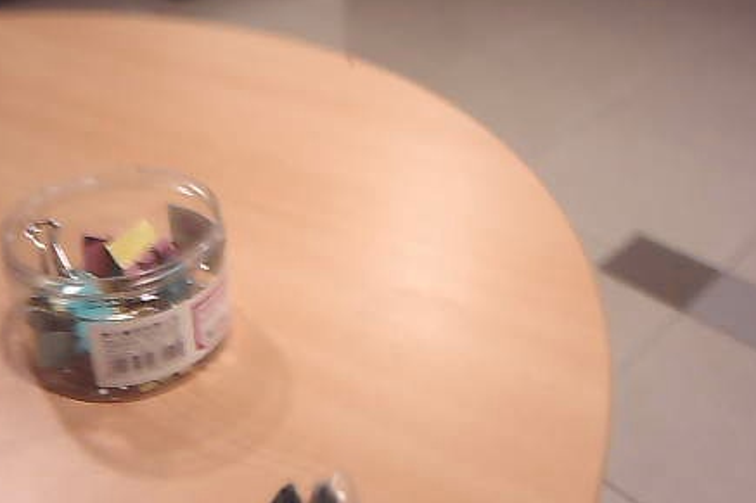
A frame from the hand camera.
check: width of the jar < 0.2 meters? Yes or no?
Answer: Yes.
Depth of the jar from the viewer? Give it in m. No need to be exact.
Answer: 0.34 meters.
